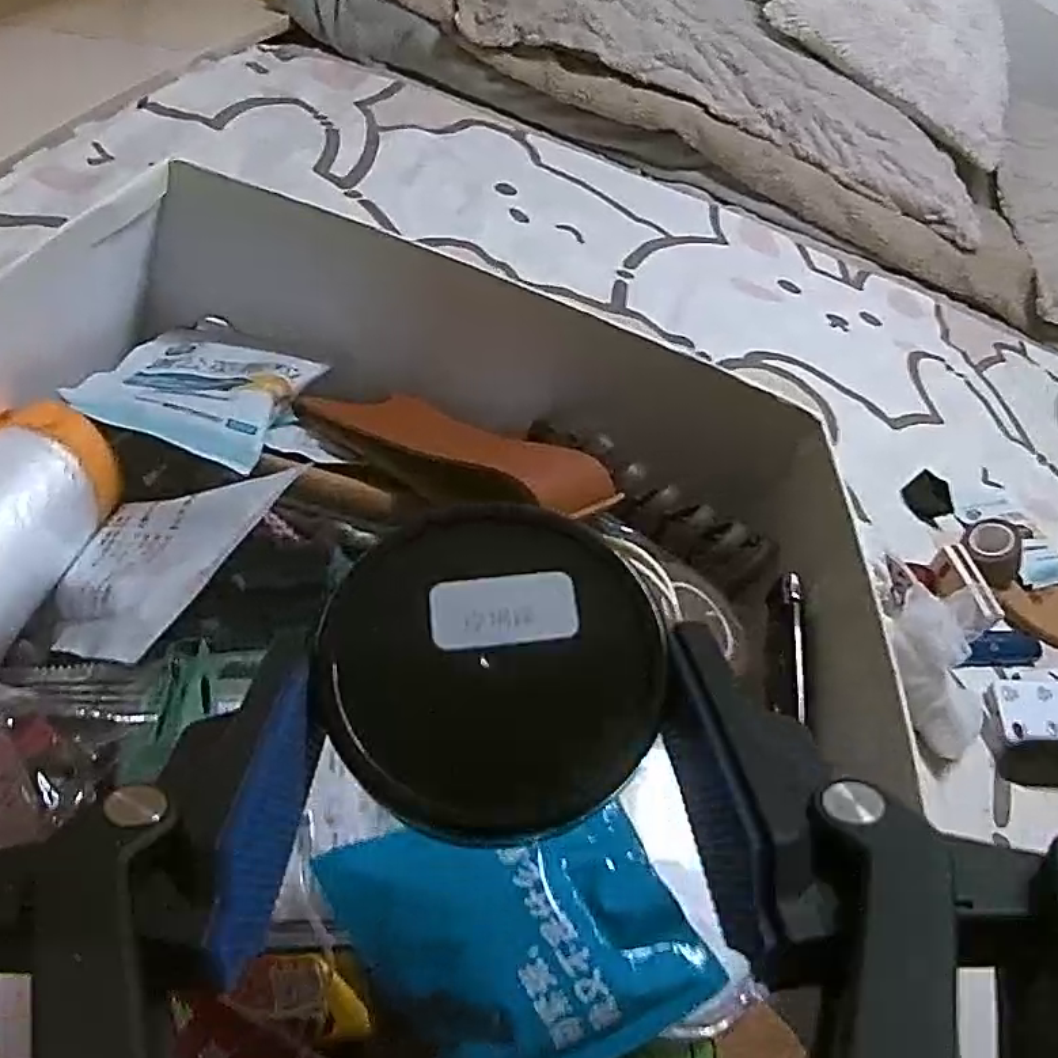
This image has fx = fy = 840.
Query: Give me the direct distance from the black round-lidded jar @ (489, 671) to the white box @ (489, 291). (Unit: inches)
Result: 7.8
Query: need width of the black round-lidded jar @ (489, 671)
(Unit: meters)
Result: 0.047
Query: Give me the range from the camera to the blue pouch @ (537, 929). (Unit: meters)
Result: 0.137
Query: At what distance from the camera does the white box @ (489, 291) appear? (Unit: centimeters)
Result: 28.8
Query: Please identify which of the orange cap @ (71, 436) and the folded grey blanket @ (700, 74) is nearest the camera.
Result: orange cap
